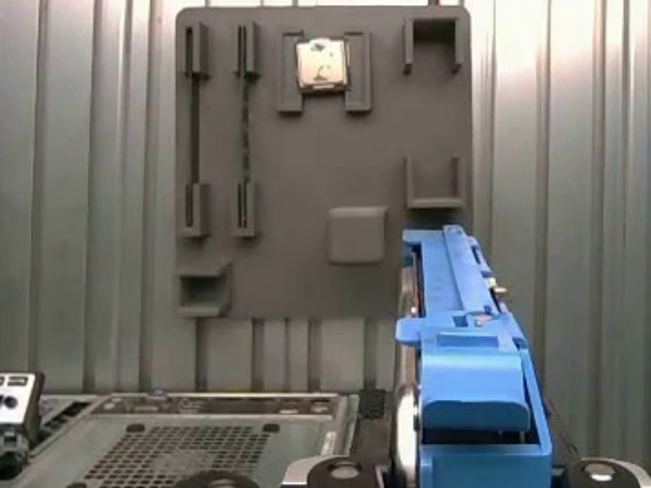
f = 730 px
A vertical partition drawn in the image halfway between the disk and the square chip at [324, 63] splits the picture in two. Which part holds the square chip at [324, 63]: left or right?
left
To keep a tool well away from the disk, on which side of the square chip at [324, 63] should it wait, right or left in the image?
left
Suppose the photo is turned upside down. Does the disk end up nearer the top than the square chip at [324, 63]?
yes
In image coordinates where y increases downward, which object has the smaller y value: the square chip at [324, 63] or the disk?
the square chip
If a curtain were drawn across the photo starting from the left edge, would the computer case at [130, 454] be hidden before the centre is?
yes
